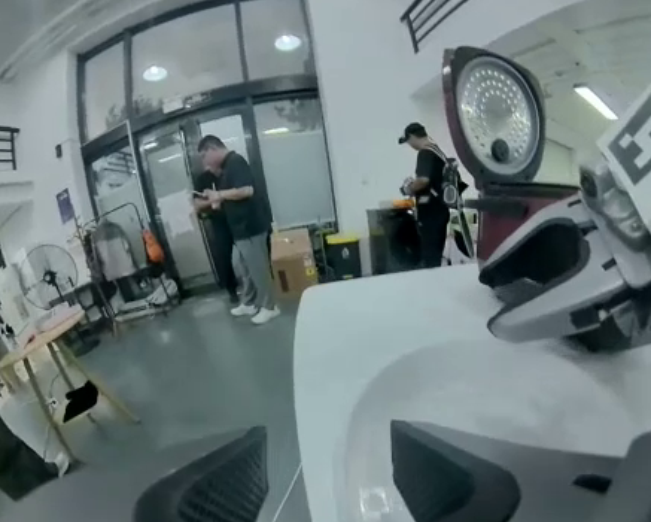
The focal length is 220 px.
Input: For this image, determine the depth of point (x=118, y=316).
Output: 2.64 m
Input: For this image, determine the depth of point (x=385, y=115).
Output: 2.82 m
Input: For this image, determine the depth of point (x=399, y=109).
Output: 2.82 m
